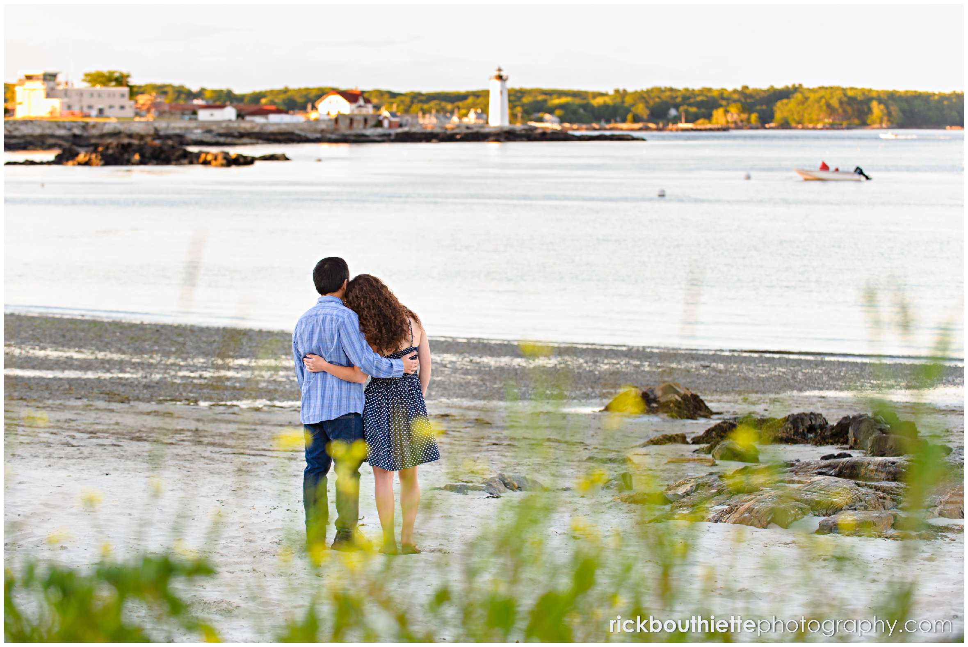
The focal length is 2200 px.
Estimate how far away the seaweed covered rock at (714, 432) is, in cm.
1835.9
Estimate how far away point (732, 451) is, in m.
16.70
